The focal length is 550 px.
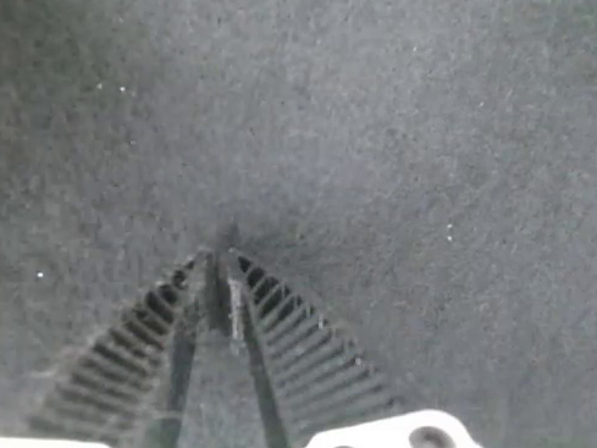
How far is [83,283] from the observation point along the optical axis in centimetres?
12.1

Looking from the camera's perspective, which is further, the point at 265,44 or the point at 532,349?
the point at 532,349

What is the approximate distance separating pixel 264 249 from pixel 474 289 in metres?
0.051

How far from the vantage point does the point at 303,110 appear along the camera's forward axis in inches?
4.82

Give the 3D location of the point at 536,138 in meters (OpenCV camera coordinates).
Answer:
(0.055, -0.020, 0.132)

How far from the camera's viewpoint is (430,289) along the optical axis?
13.4 cm

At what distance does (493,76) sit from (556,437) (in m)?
0.090

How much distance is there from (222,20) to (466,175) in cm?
6.6

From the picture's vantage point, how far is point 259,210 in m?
0.124

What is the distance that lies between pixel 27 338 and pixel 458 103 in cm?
11.0

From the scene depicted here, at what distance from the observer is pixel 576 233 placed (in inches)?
5.43

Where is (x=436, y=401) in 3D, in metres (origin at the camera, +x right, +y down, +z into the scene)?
(0.033, 0.042, 0.139)

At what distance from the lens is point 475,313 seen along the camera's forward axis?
5.38 inches

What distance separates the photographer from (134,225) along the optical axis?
0.395 ft

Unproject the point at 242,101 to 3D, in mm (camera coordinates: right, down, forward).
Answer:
(-12, -27, 120)

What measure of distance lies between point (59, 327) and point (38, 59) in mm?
58

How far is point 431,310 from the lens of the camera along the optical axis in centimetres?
13.5

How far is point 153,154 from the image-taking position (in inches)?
4.67

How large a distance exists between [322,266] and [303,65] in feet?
0.150
